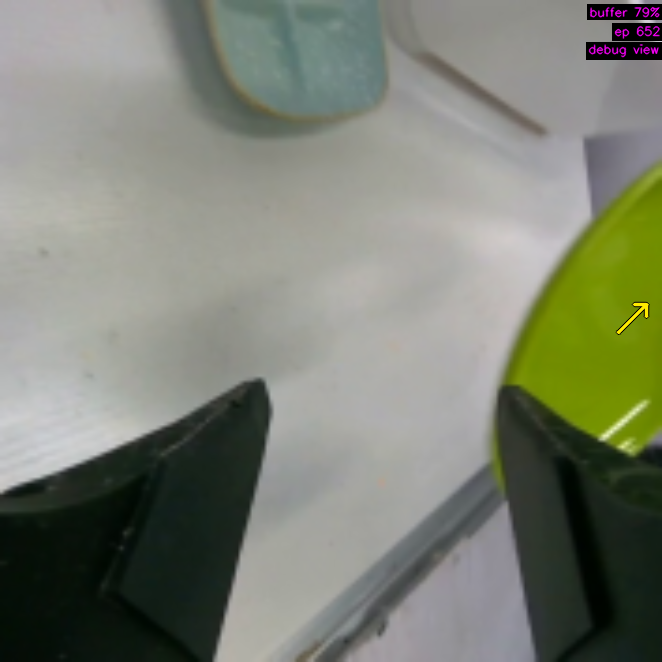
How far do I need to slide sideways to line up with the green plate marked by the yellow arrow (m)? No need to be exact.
0.10 m to the right
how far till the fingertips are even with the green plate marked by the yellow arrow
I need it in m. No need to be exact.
0.06 m
